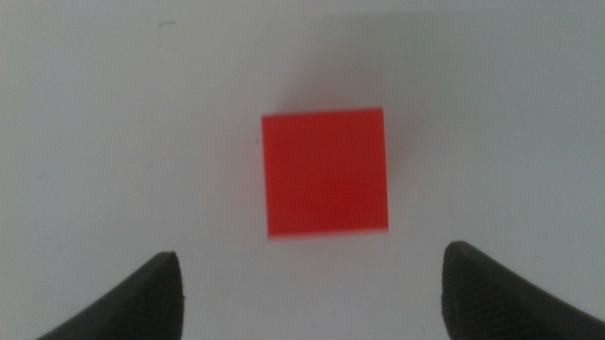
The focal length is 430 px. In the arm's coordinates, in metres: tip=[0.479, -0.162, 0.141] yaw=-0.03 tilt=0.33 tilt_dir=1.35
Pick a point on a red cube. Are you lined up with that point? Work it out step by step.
Red cube: pixel (325, 172)
Where the gripper would land: (305, 242)
Offset right in the image ≈ 0.008 m
Offset up in the image ≈ 0.028 m
Image right, in the arm's axes = (cos(yaw), sin(yaw)) = (cos(-0.03), sin(-0.03)) = (1.000, -0.030)
Image up, in the arm's axes = (-sin(yaw), cos(yaw)) = (0.030, 1.000)
Move = offset right * image right + offset up * image up = 0.008 * (1.000, -0.030) + 0.028 * (0.030, 1.000) = (0.009, 0.028) m
Goal = tip + move = (0.479, -0.162) + (0.009, 0.028) = (0.488, -0.134) m
Distance to move = sqrt(0.009^2 + 0.028^2) = 0.029 m
Lined up (within 0.02 m)? 0.029 >= 0.02, so no
